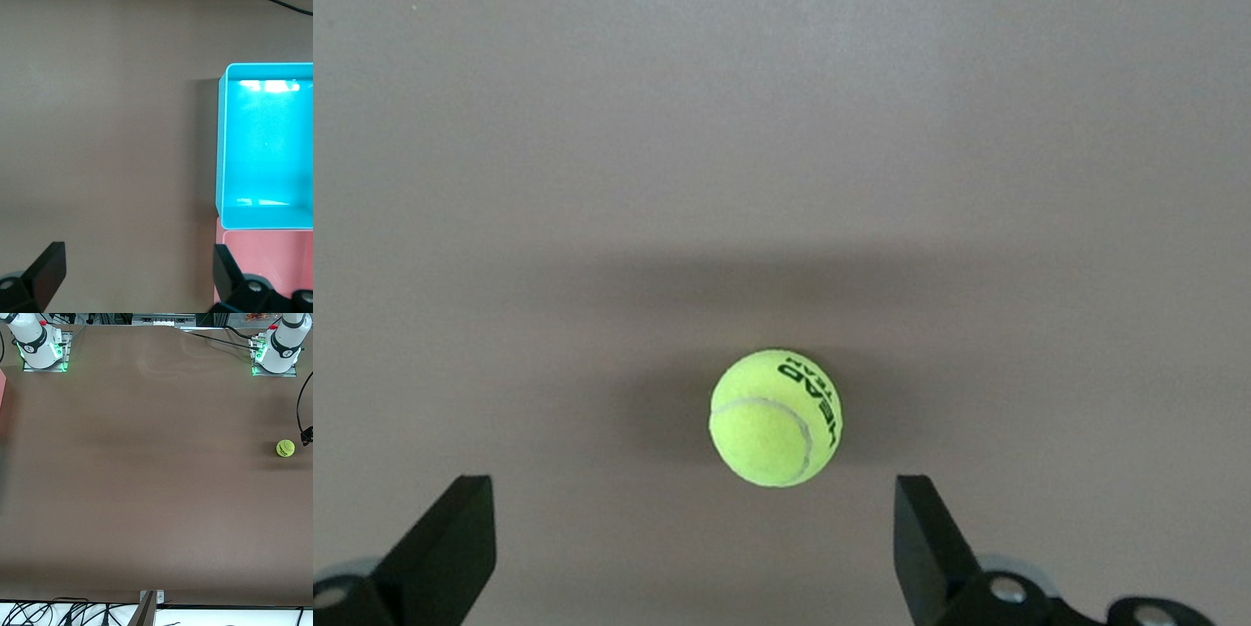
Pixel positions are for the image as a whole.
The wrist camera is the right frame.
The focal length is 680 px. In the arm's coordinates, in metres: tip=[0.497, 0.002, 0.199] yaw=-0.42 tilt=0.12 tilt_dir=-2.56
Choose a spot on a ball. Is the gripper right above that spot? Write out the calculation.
Ball: pixel (776, 416)
Going straight down, the gripper lands at: (744, 274)
Gap right in the image ≈ 0.017 m
Gap up in the image ≈ -0.055 m
Image right, in the arm's axes = (cos(yaw), sin(yaw)) = (cos(-0.42), sin(-0.42)) = (0.913, -0.408)
Image up, in the arm's axes = (-sin(yaw), cos(yaw)) = (0.408, 0.913)
Move = gap right × image right + gap up × image up = 0.017 × (0.913, -0.408) + (-0.055) × (0.408, 0.913) = (-0.007, -0.057) m
New position = tip + move = (0.497, 0.002) + (-0.007, -0.057) = (0.490, -0.055) m
Distance to move = √((-0.007)² + (-0.057)²) = 0.057 m
Lined up (within 0.02 m)? 0.057 ≥ 0.02, so no
